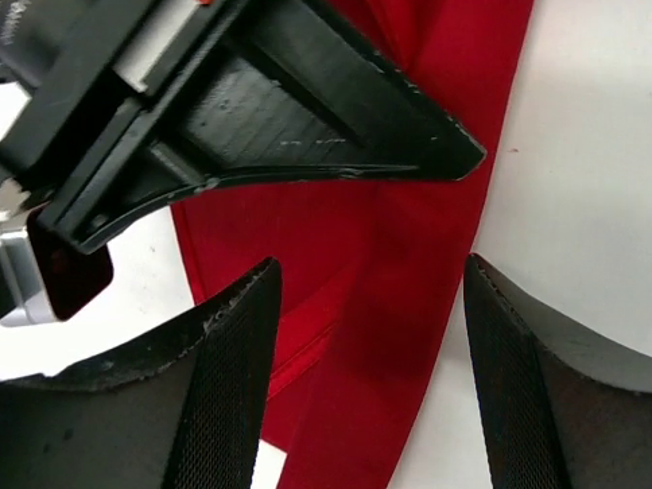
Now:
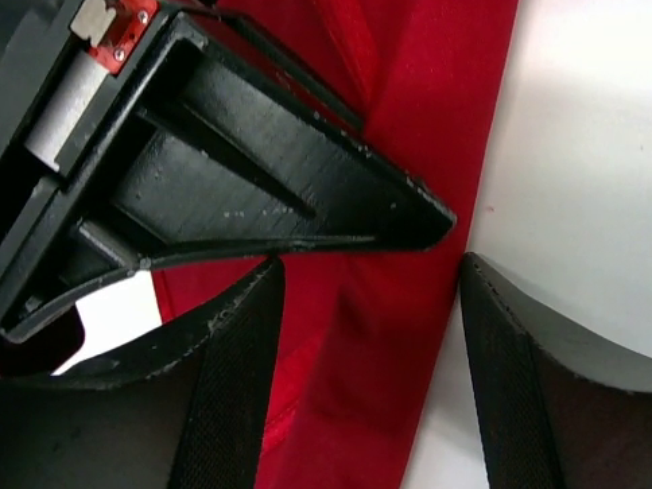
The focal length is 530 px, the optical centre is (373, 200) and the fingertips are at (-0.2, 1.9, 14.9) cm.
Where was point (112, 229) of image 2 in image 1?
[181, 151]
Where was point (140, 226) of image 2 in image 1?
[203, 152]
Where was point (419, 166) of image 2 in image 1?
[455, 108]
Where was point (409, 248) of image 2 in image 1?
[446, 178]
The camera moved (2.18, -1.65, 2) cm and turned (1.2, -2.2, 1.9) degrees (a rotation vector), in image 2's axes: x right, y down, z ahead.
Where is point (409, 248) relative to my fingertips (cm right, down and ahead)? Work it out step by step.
In image 1: (446, 178)
Lens distortion: small
With the camera's turn undone = (446, 178) rotated by (-1.2, 2.2, -1.9) degrees = (466, 186)
Parallax in y = 186 − 248 = -62 px
Pixels from centre = 186 − 200 = -14 px
Depth = (focal length × move down − pixels from centre × move ahead) ÷ parallax = (530 × (-1.65) − (-14) × 2) ÷ (-62) = (-874.5 − (-28)) ÷ (-62) = -846.5 ÷ (-62) = 13.7 cm
Right of the camera = (x − centre x) × depth ÷ focal length = (409 − 373) × 13.7 ÷ 530 = 0.9 cm
Down from the camera = (y − centre y) × depth ÷ focal length = (248 − 200) × 13.7 ÷ 530 = 1.2 cm
Offset = (right, down, depth) − fingertips = (0.9, 1.2, 13.7) − (-0.2, 1.9, 14.9) = (1.1, -0.7, -1.2) cm
Between the fingers? maybe
